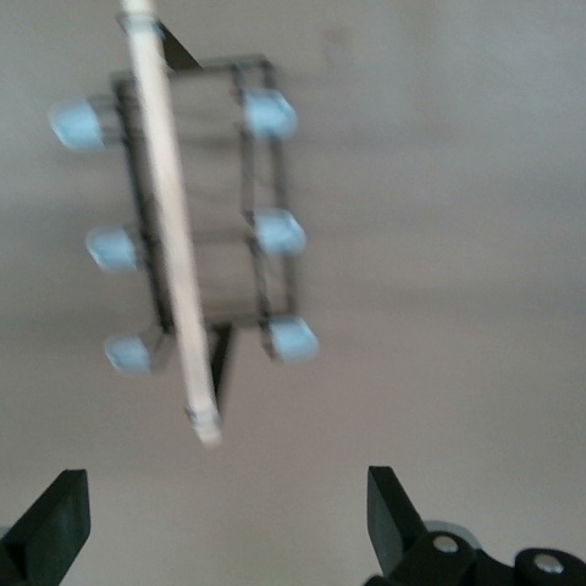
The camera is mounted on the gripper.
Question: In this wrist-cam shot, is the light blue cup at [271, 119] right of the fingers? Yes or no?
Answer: Yes

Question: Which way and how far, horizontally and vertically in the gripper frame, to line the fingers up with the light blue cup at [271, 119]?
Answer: Right 17 mm / up 155 mm

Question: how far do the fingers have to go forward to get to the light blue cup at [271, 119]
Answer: 122 mm

